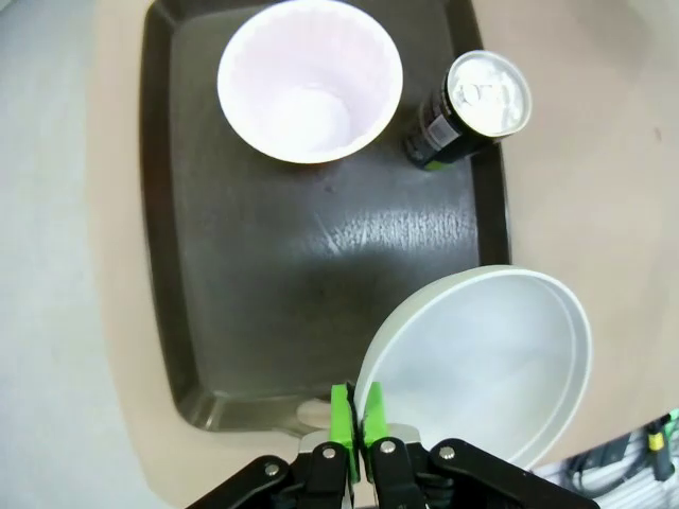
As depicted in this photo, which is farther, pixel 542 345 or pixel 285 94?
pixel 285 94

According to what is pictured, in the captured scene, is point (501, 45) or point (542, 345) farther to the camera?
point (501, 45)

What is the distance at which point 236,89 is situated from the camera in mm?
196

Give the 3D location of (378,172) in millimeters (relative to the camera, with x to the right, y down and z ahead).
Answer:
(31, -70, 299)

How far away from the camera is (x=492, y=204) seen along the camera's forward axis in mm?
291

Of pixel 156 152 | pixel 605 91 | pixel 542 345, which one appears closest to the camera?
pixel 542 345

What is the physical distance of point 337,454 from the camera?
0.372ft

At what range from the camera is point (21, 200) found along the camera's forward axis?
324 millimetres

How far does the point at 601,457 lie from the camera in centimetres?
49.4

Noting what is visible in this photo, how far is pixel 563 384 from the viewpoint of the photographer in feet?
0.533

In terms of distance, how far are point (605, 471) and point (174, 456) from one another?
706 mm

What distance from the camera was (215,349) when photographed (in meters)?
0.309

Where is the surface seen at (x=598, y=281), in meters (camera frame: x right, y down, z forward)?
(0.257, 0.021, 0.321)

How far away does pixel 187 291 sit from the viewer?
0.303 meters

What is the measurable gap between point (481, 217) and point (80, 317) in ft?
1.298

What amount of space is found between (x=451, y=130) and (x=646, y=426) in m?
0.685

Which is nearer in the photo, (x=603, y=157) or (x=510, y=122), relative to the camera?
(x=510, y=122)

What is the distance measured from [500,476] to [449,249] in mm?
233

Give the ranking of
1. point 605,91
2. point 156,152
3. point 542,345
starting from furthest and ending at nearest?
point 605,91 → point 156,152 → point 542,345

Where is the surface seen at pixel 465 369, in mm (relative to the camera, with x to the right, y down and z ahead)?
(61, 53, 174)

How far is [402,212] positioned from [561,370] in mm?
178

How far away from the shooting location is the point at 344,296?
1.010ft

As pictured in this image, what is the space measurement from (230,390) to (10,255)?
1.016 ft
